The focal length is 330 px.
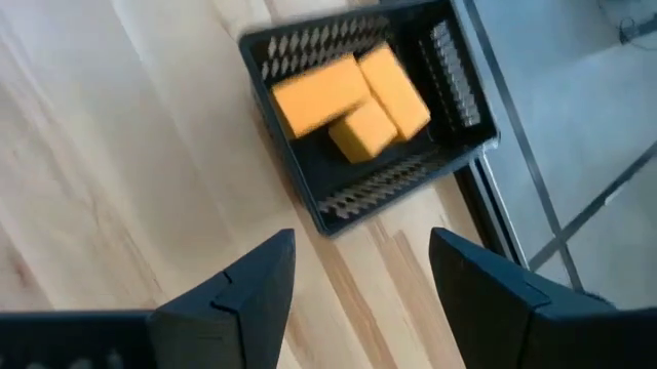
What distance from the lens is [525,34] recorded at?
180.0 cm

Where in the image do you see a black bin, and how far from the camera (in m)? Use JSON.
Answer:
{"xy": [318, 169], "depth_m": 0.233}

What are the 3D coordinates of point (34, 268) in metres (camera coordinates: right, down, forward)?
(-0.149, 0.041, 0.163)

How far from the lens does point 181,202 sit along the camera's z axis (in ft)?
0.64

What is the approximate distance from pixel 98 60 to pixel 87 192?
0.07m

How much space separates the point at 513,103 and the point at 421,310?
1748mm

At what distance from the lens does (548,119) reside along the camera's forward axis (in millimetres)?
1830

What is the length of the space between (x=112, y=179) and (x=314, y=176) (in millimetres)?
119

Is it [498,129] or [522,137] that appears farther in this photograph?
[522,137]

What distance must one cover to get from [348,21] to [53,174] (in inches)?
7.21

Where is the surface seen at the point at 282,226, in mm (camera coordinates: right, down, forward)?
(-35, 26, 221)

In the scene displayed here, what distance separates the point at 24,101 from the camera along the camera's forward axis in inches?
6.55

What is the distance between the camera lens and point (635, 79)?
232.1cm

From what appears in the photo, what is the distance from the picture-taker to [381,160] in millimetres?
257

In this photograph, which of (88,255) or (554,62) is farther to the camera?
(554,62)

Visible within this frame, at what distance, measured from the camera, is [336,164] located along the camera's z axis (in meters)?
0.24

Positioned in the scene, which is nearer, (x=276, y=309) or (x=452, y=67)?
(x=276, y=309)

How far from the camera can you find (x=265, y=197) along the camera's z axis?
0.22 metres
